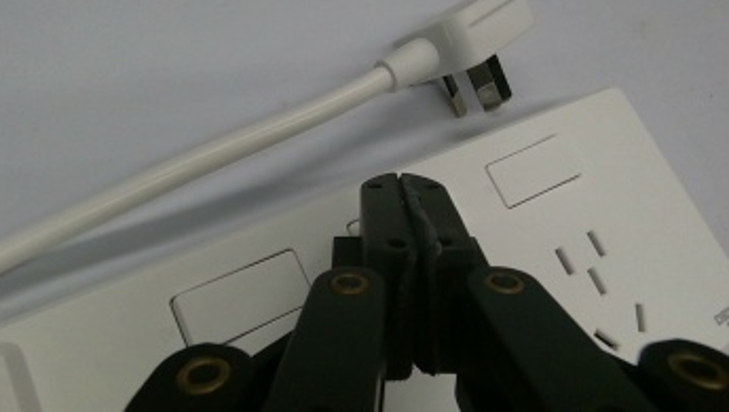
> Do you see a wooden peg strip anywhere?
no
